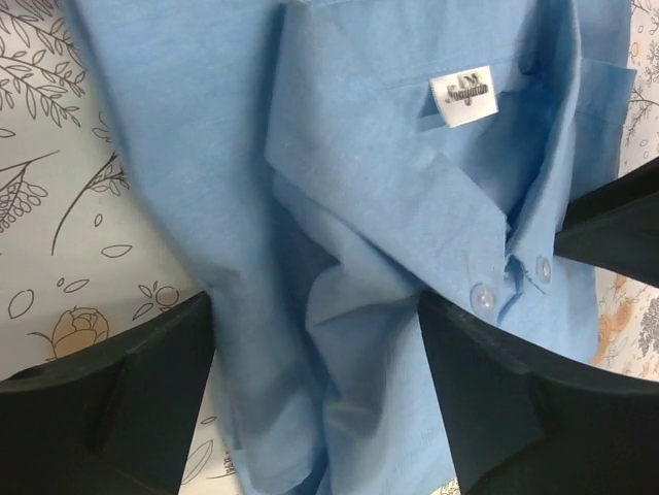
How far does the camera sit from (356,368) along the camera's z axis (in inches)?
5.40

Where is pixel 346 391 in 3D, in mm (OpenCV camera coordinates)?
(9, 48, 137)

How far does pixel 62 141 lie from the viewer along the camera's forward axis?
0.119 metres

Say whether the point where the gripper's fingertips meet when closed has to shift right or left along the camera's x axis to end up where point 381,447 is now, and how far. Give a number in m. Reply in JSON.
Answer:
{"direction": "right", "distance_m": 0.023}

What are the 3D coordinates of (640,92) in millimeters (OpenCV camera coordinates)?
(228, -113, 285)

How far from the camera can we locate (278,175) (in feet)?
0.425

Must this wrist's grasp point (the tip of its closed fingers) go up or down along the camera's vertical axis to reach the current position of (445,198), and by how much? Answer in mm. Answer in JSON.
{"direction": "up", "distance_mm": 36}

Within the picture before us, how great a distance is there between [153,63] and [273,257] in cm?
6.8

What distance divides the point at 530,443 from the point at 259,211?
0.098 meters

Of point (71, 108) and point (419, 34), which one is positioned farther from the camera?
point (419, 34)

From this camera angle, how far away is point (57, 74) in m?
0.115

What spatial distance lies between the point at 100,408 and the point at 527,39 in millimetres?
207

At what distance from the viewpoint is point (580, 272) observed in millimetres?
240

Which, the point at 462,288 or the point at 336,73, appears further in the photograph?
the point at 462,288

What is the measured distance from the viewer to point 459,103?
15.6 centimetres

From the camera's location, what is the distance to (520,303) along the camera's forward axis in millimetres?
191

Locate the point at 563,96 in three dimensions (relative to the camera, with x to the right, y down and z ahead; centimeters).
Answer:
(11.0, -7.0, 18.1)

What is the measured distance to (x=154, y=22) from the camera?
0.351ft

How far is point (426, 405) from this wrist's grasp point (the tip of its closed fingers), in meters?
0.059

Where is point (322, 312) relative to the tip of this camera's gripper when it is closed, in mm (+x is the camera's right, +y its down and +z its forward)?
(2, 2, -17)

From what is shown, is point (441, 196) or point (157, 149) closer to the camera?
point (157, 149)

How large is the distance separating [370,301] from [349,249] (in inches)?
0.82

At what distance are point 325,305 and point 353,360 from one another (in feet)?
0.073

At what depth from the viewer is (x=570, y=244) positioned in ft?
0.704
